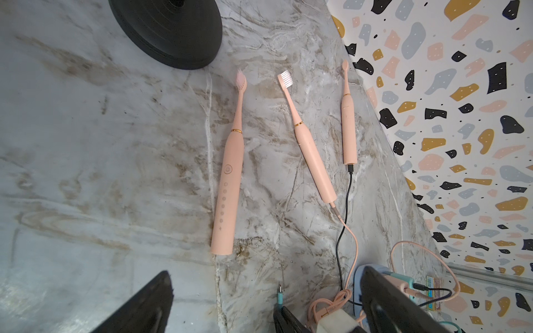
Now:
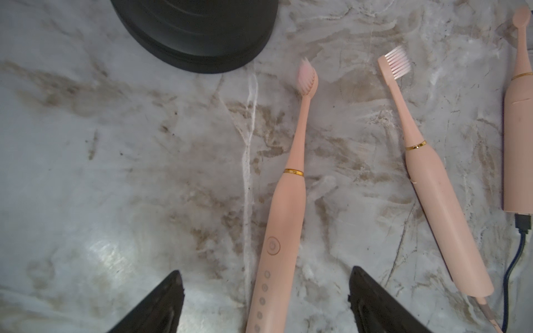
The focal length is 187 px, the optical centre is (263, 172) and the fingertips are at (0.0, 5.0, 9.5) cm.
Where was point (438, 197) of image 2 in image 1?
[310, 151]
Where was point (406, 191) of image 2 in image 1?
[296, 150]
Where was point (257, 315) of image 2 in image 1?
[220, 212]
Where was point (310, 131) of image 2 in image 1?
[244, 111]
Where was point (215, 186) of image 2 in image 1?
[189, 138]
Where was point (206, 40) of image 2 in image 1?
[181, 49]
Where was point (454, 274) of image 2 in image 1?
[321, 193]
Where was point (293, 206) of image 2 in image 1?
[237, 149]
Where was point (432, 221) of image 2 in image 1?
[309, 165]
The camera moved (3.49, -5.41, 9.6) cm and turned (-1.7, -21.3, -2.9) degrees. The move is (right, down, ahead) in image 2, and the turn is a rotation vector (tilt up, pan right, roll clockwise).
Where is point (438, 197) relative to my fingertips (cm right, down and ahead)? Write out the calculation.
Same point in image 1: (310, 151)
Lens distortion: small, but non-square pixels can throw off triangulation
Depth: about 15.8 cm
Right of the camera: about 14.8 cm
Down from the camera: about 1.9 cm
From the fingertips = (right, down, depth) - fingertips = (14.8, 1.9, 15.8) - (0.0, 5.0, 9.5) = (14.8, -3.1, 6.3) cm
Between the fingers? no
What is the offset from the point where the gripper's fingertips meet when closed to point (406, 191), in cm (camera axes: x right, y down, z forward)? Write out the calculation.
Same point in image 1: (296, 150)
Lens distortion: small, but non-square pixels can throw off triangulation
Depth: about 17.2 cm
Right of the camera: about 13.2 cm
Down from the camera: about 1.5 cm
From the fingertips = (right, down, depth) - fingertips = (13.2, 1.5, 17.2) - (0.0, 5.0, 9.5) = (13.2, -3.5, 7.7) cm
Between the fingers? no
